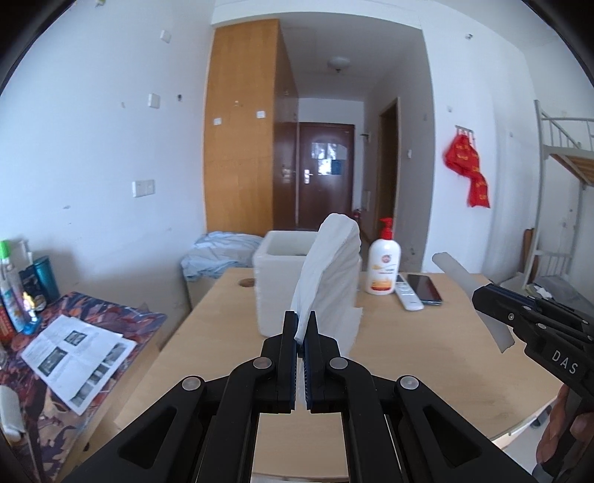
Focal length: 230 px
The z-distance from the camera to the surface at (385, 376) is 0.3 m.
The camera sees the surface at (248, 85) at a depth of 1.4 m.
Seen from the camera, the surface at (427, 162) lies at a depth of 1.5 m.
Checking the surface at (222, 102) against the surface at (405, 242), the one with less depth is the surface at (222, 102).
In this photo, of the surface at (282, 122) and the surface at (192, 131), the one closer to the camera is the surface at (192, 131).
